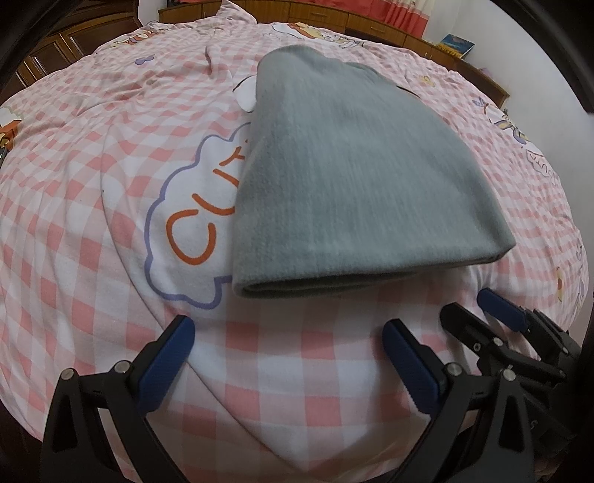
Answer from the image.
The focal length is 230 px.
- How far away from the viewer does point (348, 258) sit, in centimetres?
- About 7.6 centimetres from the camera.
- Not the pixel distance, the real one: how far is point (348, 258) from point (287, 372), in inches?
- I get 2.2 inches.
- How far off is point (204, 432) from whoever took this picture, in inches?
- I'd estimate 3.0 inches.
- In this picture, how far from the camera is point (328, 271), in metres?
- I'd say 0.075 metres.
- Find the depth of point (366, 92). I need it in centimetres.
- It's about 13.7 centimetres away.
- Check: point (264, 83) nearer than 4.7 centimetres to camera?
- No
